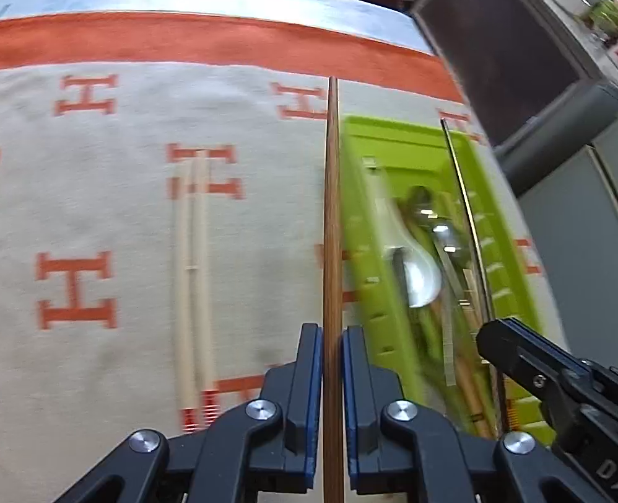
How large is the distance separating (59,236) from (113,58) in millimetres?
160

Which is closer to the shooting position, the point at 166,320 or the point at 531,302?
the point at 166,320

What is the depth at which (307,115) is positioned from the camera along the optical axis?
292mm

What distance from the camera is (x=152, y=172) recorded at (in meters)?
0.23

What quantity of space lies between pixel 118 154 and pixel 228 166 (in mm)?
77

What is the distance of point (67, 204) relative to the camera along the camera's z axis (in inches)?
7.85

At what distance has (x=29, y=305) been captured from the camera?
17.0 cm

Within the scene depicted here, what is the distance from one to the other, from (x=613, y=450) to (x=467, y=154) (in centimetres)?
24.9

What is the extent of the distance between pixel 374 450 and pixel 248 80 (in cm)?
28.8

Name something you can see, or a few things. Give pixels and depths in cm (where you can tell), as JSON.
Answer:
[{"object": "green tray", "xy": [386, 336], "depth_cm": 20.4}, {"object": "dark wooden chopstick", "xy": [332, 226], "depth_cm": 14.9}, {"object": "white ceramic spoon", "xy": [414, 269]}]

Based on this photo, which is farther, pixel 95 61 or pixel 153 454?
pixel 95 61

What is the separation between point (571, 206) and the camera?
0.57 metres

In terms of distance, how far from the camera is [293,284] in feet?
0.76

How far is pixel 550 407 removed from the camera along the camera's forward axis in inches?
5.08

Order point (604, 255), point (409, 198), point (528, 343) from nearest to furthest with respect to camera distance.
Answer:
point (528, 343) → point (409, 198) → point (604, 255)

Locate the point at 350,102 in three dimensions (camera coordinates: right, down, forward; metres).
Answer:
(0.036, -0.131, 0.317)

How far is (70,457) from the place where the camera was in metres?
0.15

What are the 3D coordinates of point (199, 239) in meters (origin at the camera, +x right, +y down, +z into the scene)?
(-0.065, -0.007, 0.221)
